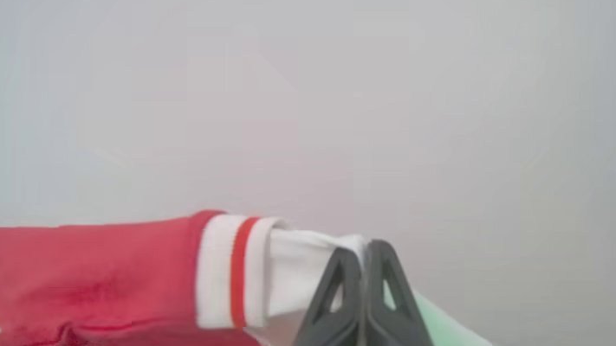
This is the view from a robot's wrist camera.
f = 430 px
Question: Tell me the distance from the viewpoint to point (384, 181).
A: 4.8 inches B: 14.2 inches C: 2.8 inches D: 8.2 inches
Answer: B

Question: Kindly provide the distance between point (368, 75) and point (198, 35).
A: 3.7 inches B: 2.5 inches C: 7.9 inches D: 5.4 inches
Answer: D

Question: Camera distance of point (454, 148)?
A: 13.0 inches B: 7.5 inches
Answer: A

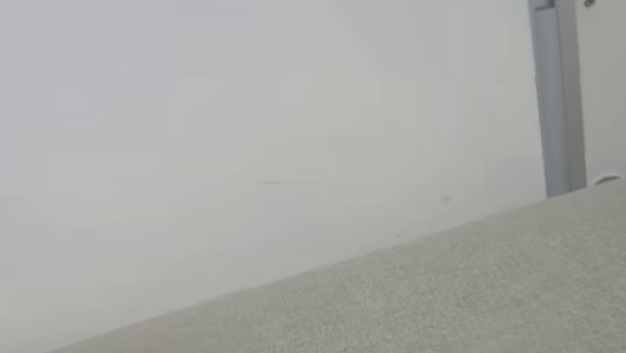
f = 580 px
Question: Tell me the distance from the viewpoint to point (301, 235).
A: 11.4 inches B: 23.5 inches
Answer: B

Question: Kindly provide the distance between point (105, 151) and the pale wall at (44, 86).
A: 4.1 inches B: 5.8 inches C: 8.3 inches D: 2.9 inches
Answer: D

Question: Camera distance of the pale wall at (44, 86)?
A: 20.6 inches B: 9.9 inches C: 4.8 inches
Answer: A

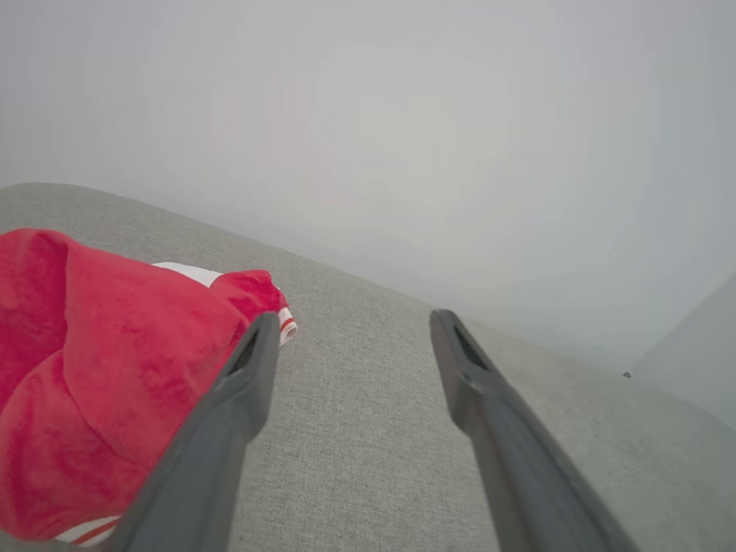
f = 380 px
Question: Tell me the distance from the viewpoint to point (676, 53).
A: 5.1 inches B: 19.3 inches C: 2.6 inches D: 9.9 inches
Answer: B

Question: Kindly provide the distance between point (376, 110) and point (166, 131).
A: 5.8 inches B: 2.9 inches C: 11.4 inches D: 1.5 inches
Answer: C

Question: Camera distance of point (166, 131)?
A: 20.0 inches B: 9.0 inches C: 13.4 inches
Answer: A

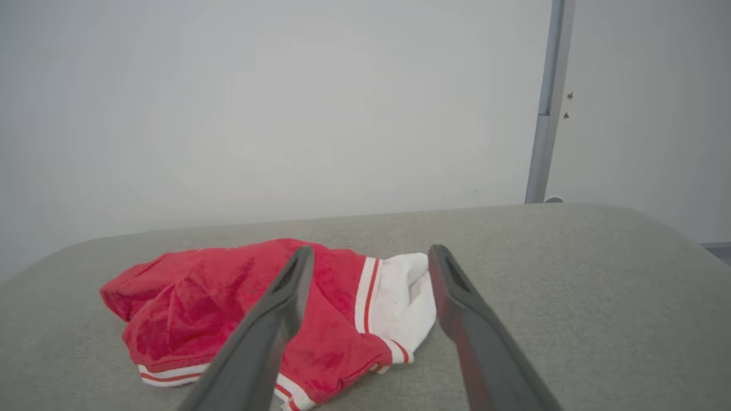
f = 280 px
Question: Tell me the distance from the viewpoint to the garment at (217, 297).
A: 18.3 inches B: 9.2 inches
Answer: B

Question: Kindly provide the distance between point (177, 367) and the garment at (217, 297).
A: 2.4 inches B: 4.5 inches C: 8.2 inches D: 15.1 inches
Answer: A

Question: Camera distance of point (369, 272)?
A: 23.3 inches B: 50.9 inches C: 10.7 inches D: 111.1 inches
Answer: C

